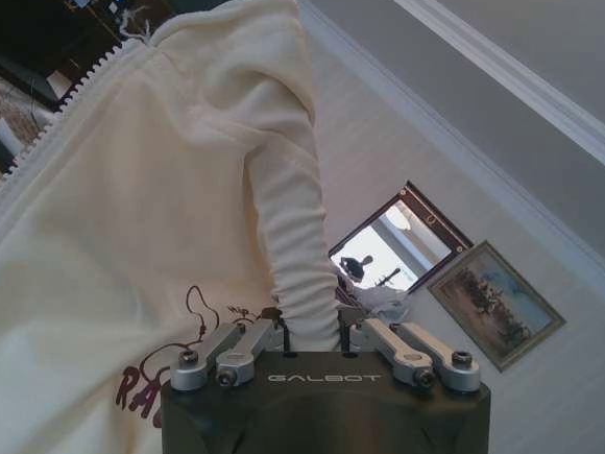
the surface at (52, 76) distance from lens: 11.7ft
viewer distance to the surface at (590, 82): 7.2ft
the surface at (339, 136) depth estimate: 12.5ft
the surface at (534, 277) distance to camera: 10.4ft
distance from the surface at (432, 21) to the surface at (534, 277): 6.7ft
depth order the surface at (432, 21) vs the surface at (579, 117) - farther: the surface at (432, 21)
